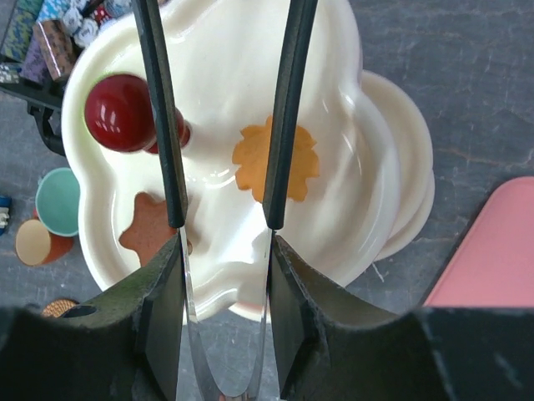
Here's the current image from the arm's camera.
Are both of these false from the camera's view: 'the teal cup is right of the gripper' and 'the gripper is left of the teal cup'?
Yes.
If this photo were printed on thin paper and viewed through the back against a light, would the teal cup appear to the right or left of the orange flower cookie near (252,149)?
Right.
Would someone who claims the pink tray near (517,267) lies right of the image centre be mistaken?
No.
